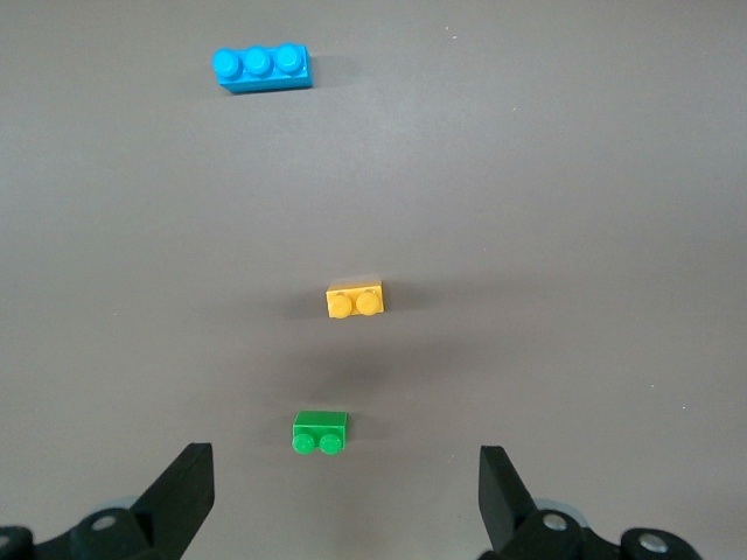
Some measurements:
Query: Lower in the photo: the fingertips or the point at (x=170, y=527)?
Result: the point at (x=170, y=527)
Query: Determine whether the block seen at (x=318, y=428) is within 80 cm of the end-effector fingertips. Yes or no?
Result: yes
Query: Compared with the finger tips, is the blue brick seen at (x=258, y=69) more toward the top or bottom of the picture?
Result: top
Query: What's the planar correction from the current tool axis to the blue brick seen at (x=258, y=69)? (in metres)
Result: left 0.109 m, then up 0.253 m
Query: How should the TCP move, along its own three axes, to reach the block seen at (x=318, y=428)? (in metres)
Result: left 0.062 m, then down 0.144 m, then forward 0.370 m
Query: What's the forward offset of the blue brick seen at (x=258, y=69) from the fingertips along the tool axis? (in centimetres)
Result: 31.0 cm
